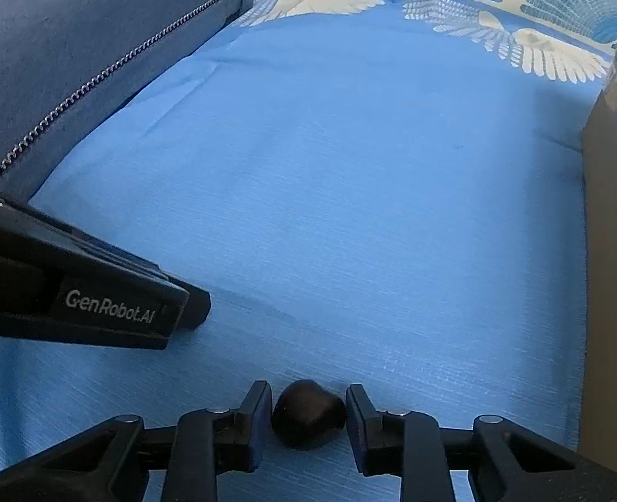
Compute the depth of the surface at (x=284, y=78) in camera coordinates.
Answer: 0.339 m
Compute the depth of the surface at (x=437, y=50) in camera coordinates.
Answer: 0.369 m
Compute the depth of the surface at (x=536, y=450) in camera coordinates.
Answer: 0.071 m
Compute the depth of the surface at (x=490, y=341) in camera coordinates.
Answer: 0.194 m
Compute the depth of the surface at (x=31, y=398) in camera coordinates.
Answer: 0.171 m
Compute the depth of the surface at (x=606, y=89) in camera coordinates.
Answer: 0.253 m
